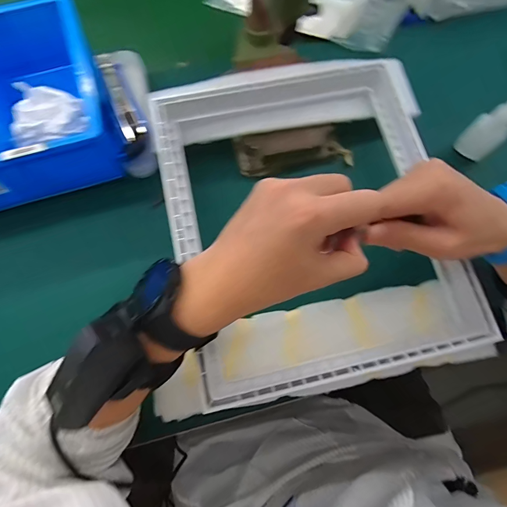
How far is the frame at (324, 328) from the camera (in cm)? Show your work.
Endpoints: (318, 61), (315, 394)
True size ≈ 35.6 cm
Size in the image = sqrt((318 - 315)^2 + (394 - 61)^2) = 333 px
Focal length ≈ 330 px
Distance from the camera = focal length * true size / size in the image = 330 * 35.6 / 333 = 35.3 cm
